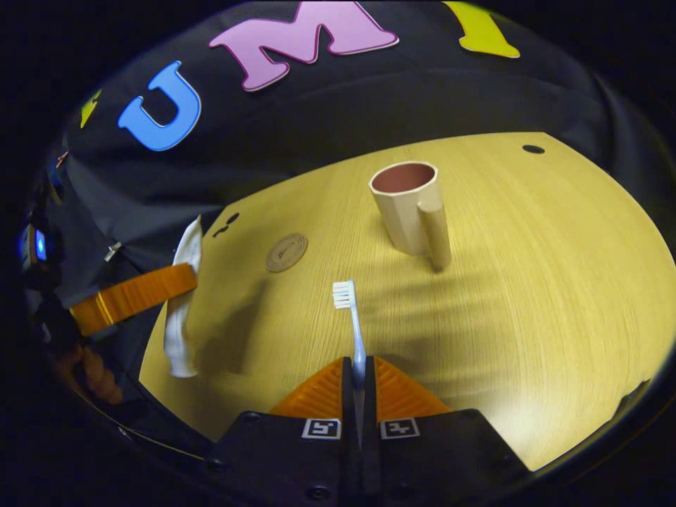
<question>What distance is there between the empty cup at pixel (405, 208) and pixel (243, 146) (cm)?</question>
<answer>53.3 centimetres</answer>
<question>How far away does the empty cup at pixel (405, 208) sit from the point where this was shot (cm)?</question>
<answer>20.9 centimetres</answer>
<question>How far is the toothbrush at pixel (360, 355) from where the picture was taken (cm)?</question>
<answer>12.9 centimetres</answer>
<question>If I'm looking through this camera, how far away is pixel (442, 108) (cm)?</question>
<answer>37.6 centimetres</answer>
